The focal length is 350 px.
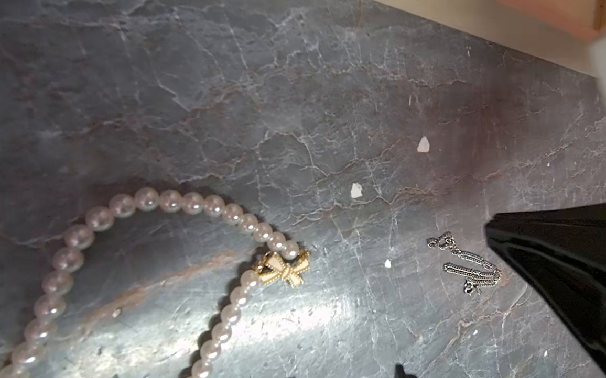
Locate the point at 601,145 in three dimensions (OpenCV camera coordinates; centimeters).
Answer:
(25.4, -3.5, 27.0)

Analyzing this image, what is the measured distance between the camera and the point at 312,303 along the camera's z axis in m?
0.17

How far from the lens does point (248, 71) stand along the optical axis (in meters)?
0.14

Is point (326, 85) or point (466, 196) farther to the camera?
point (466, 196)

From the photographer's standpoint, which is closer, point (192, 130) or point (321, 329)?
point (192, 130)

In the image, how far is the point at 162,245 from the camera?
138mm

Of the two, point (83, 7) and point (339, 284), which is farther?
point (339, 284)

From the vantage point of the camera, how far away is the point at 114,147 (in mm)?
129

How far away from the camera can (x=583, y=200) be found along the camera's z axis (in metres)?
0.27

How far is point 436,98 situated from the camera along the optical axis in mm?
187

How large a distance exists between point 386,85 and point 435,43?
3.9 centimetres

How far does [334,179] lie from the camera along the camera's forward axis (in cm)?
16.6

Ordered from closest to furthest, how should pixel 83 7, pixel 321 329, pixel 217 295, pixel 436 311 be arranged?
pixel 83 7 → pixel 217 295 → pixel 321 329 → pixel 436 311

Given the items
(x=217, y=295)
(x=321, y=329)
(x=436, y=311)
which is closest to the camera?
(x=217, y=295)

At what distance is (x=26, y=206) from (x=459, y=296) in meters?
0.21

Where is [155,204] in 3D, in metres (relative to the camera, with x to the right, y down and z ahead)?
(-0.050, 0.005, 0.131)

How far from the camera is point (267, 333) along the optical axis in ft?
0.52

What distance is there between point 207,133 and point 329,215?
6.3 cm

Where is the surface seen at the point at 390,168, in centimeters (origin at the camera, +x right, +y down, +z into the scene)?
(4.6, -1.0, 17.8)

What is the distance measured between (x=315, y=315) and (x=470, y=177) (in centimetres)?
12.1

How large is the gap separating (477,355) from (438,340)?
0.04 meters

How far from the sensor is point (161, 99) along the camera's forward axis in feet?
0.44

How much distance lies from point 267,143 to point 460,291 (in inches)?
5.97
